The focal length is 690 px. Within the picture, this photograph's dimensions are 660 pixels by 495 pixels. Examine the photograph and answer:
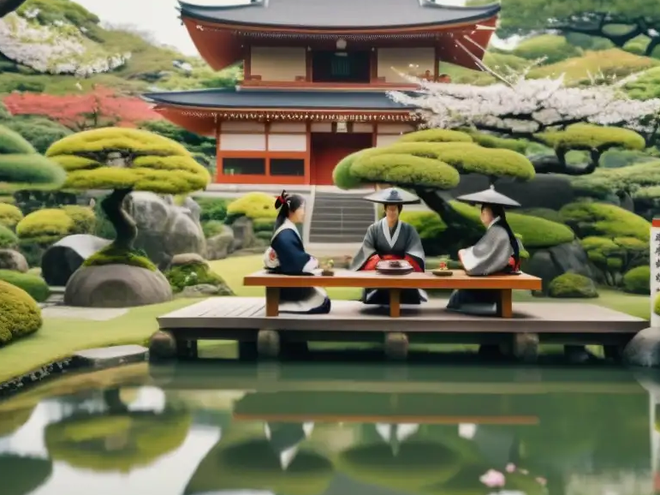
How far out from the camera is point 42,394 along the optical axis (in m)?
6.06

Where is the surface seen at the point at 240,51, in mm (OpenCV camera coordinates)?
(-2943, -6436, 22937)

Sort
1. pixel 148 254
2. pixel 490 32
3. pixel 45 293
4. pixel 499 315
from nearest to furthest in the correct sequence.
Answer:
pixel 499 315 < pixel 45 293 < pixel 148 254 < pixel 490 32

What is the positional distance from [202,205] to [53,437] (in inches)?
526

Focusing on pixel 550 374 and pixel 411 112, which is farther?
pixel 411 112

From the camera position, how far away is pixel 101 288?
1037 centimetres

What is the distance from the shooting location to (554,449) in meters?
4.51

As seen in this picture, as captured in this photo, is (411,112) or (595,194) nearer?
(595,194)

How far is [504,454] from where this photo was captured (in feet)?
14.5

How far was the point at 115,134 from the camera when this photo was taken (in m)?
10.2

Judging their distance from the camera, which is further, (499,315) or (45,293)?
(45,293)

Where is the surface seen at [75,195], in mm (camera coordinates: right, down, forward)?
(-6444, -1320, 18018)

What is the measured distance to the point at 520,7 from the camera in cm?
2553

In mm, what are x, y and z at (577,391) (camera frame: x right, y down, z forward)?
(2208, 1288, 6075)

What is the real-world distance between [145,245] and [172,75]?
1667 centimetres

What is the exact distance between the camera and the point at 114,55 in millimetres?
24890

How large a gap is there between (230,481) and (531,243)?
828cm

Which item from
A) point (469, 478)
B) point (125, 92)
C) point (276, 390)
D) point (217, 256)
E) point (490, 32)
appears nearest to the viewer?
point (469, 478)

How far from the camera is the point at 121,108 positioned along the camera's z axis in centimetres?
2176

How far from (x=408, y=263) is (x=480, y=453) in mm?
3397

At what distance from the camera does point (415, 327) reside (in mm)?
7280

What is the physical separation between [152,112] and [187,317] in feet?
53.4

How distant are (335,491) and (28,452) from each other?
2.08 metres
